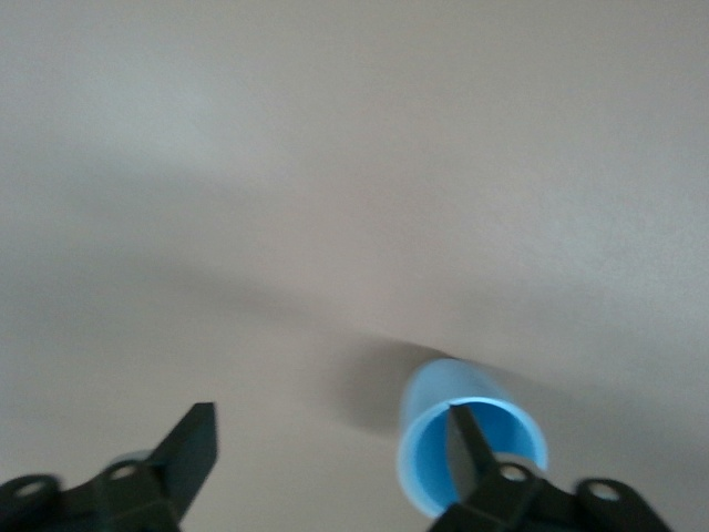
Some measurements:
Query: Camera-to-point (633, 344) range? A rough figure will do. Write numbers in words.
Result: three hundred eighteen millimetres
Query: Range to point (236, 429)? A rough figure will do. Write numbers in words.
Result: three hundred forty-five millimetres
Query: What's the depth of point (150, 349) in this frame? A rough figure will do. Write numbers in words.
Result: three hundred forty millimetres
